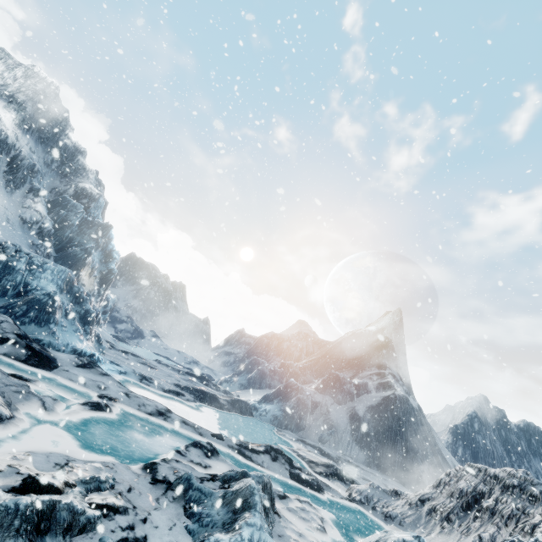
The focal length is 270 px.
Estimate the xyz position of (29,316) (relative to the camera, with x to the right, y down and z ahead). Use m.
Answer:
(-15.63, 2.93, 17.52)

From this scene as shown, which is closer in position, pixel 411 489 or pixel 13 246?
pixel 13 246

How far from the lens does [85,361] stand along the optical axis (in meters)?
16.0

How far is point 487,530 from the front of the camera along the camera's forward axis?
1256cm

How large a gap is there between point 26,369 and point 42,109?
42.6 m

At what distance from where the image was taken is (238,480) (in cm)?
855

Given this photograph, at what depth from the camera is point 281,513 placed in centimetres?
925

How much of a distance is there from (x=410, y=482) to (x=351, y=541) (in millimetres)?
27244

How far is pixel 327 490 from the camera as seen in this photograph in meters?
15.2

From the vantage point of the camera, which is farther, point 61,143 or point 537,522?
point 61,143

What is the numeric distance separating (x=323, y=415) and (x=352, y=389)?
7490 mm

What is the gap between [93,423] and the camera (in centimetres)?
1042

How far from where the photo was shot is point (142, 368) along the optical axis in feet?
89.2

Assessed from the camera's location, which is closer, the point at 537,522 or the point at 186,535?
the point at 186,535

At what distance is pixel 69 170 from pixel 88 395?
41.2m

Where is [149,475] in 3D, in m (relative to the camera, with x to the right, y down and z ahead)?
(-3.46, 5.82, 7.71)

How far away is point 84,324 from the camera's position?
22.4m

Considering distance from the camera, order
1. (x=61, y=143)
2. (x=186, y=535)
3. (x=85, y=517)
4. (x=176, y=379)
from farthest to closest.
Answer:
(x=61, y=143) > (x=176, y=379) > (x=186, y=535) > (x=85, y=517)

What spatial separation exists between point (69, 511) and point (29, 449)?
3.05m

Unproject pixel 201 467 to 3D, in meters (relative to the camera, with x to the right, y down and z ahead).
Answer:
(-2.64, 7.52, 10.35)

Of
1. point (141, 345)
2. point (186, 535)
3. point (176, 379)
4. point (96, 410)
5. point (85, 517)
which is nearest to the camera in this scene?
point (85, 517)

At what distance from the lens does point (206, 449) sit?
11.9m

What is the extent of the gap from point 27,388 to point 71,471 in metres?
5.77
